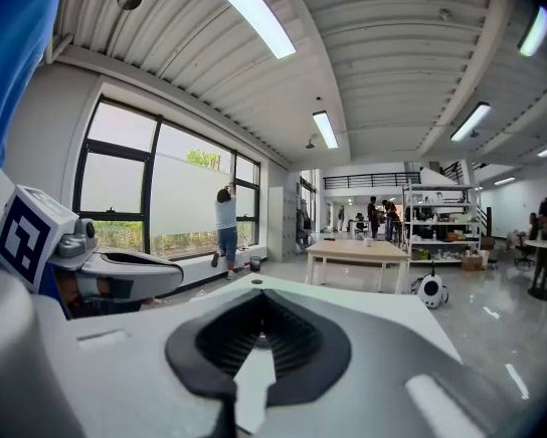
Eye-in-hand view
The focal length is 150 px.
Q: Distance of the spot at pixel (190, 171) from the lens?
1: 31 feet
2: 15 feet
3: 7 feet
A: 3: 7 feet
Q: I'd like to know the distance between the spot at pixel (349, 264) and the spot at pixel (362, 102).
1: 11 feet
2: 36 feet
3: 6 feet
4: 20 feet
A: 1: 11 feet
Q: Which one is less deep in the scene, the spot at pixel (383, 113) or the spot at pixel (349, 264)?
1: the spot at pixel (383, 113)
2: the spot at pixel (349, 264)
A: 1: the spot at pixel (383, 113)
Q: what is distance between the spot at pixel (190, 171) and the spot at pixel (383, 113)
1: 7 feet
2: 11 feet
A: 2: 11 feet
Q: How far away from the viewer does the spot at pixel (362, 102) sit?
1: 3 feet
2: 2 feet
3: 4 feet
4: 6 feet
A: 4: 6 feet
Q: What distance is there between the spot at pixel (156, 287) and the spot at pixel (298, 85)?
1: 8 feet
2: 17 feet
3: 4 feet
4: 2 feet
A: 1: 8 feet
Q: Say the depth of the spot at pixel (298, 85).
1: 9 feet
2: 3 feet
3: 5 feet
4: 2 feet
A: 3: 5 feet
